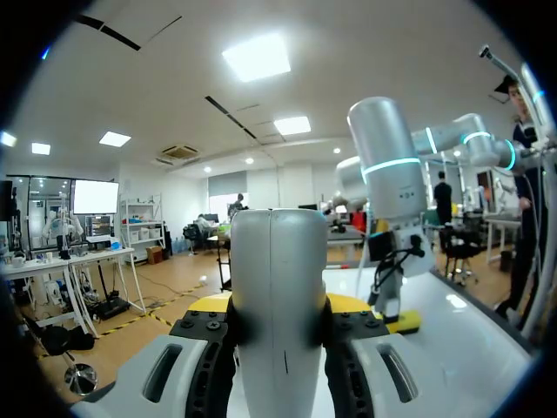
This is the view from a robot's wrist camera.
Are the camera and the surface at 258,173 separated by more than 900 cm?
Options: No | Yes
-> No
Estimate depth: the surface at 154,325.
Options: 292 cm | 122 cm | 79 cm | 189 cm
-> 122 cm
Give an estimate of the distance between the surface at 197,243 and the surface at 258,173.
Options: 267 cm | 473 cm
-> 267 cm
Depth to the surface at 170,189, please.
Options: 459 cm | 301 cm
-> 459 cm
Along the viewing direction, how far away is the surface at 197,243?
Options: 486 cm | 238 cm
-> 486 cm
Report the depth value at the surface at 153,178.
Options: 704 cm | 408 cm
-> 408 cm
Please report the distance between the lens and the surface at 125,180.
Options: 329 cm | 521 cm | 825 cm
-> 329 cm
I want to know how far the surface at 320,124 is from the camera.
Options: 315 cm | 548 cm | 951 cm | 1650 cm
-> 315 cm
